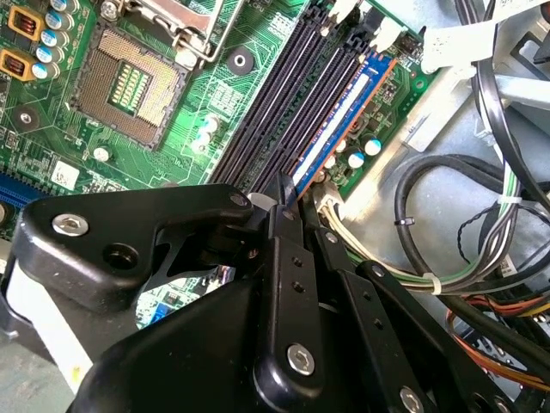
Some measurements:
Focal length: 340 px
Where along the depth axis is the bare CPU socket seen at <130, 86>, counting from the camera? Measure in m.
Maybe 0.15 metres.

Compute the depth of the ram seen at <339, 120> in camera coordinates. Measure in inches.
The camera is 6 inches from the ram seen at <339, 120>.

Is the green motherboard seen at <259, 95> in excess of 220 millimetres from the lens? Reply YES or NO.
NO

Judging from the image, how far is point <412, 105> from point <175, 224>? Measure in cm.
About 13 centimetres.

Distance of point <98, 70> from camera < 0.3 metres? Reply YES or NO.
YES

